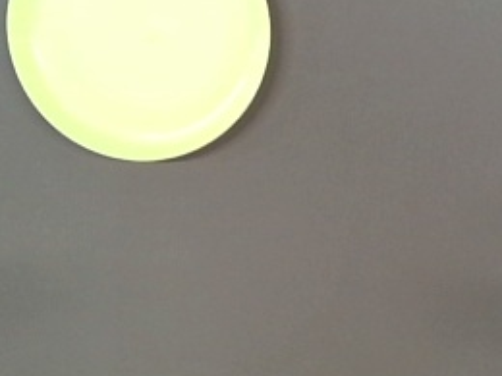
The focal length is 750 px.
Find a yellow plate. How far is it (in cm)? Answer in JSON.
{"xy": [138, 8], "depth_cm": 53.2}
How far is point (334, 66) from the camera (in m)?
0.544
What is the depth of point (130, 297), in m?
0.572
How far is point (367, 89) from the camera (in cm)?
54.7
